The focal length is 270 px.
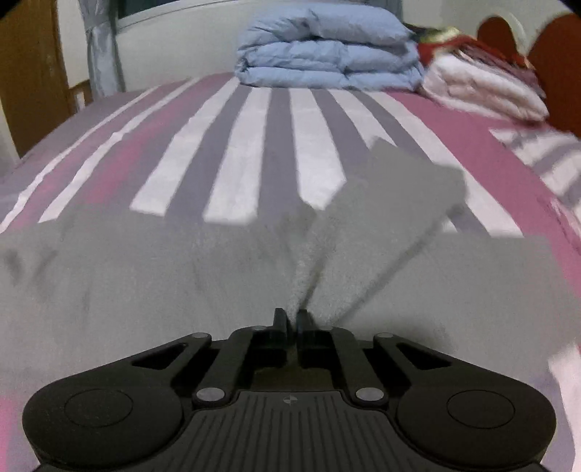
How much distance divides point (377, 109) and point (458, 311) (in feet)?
1.52

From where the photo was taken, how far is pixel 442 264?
6.85 inches

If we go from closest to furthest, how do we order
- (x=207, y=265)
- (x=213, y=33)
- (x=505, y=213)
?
(x=207, y=265) < (x=505, y=213) < (x=213, y=33)

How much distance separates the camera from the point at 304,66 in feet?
1.93

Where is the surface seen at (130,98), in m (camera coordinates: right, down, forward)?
(-0.551, -0.520, 0.685)

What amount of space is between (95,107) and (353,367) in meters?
1.11

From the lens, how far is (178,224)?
0.23m

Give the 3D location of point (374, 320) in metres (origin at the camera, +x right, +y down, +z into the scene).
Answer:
(0.047, 0.039, 0.146)

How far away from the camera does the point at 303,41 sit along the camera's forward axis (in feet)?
1.84

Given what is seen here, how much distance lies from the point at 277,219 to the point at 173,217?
0.10m

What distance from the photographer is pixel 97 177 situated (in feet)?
0.99

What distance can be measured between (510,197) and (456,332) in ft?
0.92

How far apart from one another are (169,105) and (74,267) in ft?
1.66

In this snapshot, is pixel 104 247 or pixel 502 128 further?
pixel 502 128

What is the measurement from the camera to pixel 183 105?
0.51 m

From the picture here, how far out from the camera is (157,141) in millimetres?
366

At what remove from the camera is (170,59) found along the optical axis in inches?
44.25

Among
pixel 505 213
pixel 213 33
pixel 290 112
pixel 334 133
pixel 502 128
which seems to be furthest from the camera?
pixel 213 33

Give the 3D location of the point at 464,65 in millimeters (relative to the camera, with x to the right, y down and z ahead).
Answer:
(464, -503, 486)

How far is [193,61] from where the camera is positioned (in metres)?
1.16

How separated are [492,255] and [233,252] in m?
0.21

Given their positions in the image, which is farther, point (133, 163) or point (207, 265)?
point (133, 163)

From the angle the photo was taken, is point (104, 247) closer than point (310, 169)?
Yes
